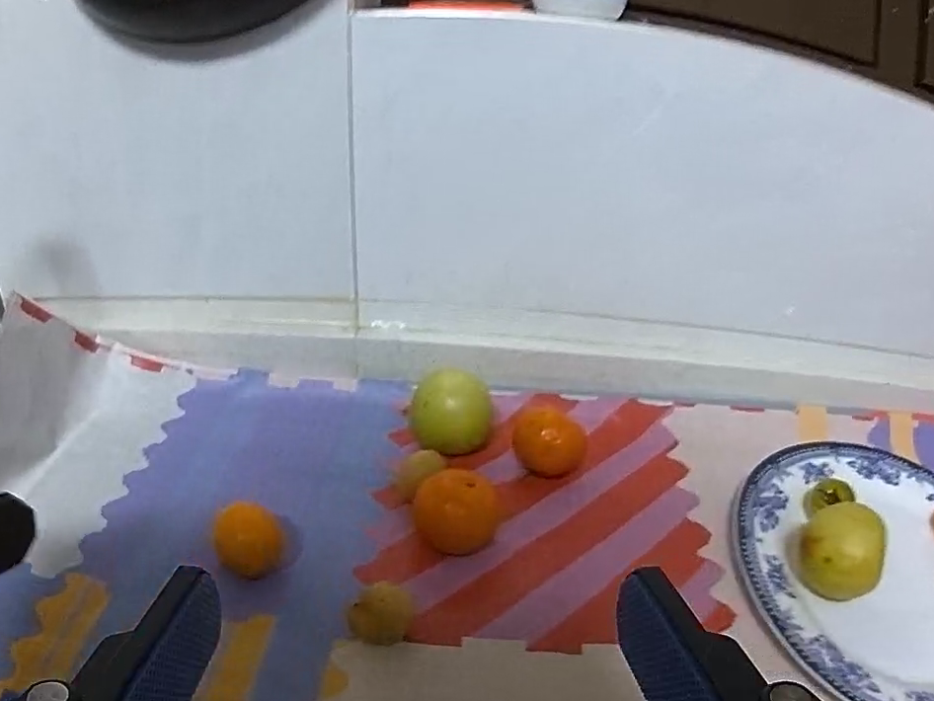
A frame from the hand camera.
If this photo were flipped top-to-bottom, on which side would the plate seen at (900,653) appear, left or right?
Right.
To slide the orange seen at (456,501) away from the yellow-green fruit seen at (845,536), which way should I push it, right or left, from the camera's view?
Left.
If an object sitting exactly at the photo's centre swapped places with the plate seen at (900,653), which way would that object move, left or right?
Right.
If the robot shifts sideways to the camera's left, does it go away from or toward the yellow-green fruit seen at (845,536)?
Away from.
